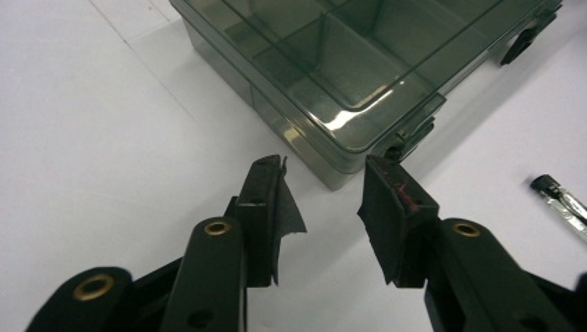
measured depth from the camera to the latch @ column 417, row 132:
131 millimeters
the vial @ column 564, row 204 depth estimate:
152 millimeters
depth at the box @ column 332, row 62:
128 millimeters
